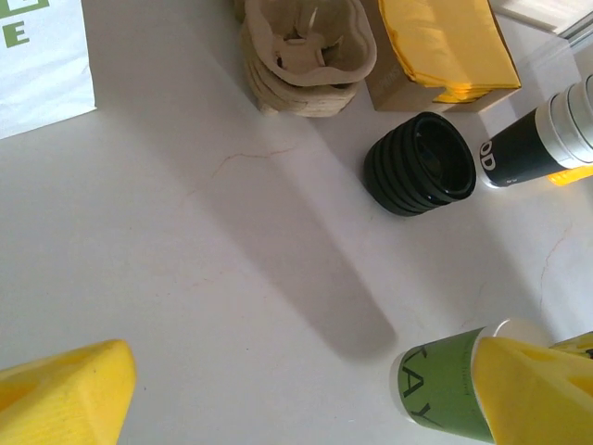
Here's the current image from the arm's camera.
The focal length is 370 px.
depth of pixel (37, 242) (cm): 25
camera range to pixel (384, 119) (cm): 43
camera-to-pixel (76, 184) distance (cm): 27
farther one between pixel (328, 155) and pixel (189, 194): pixel (328, 155)
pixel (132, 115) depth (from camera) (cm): 30
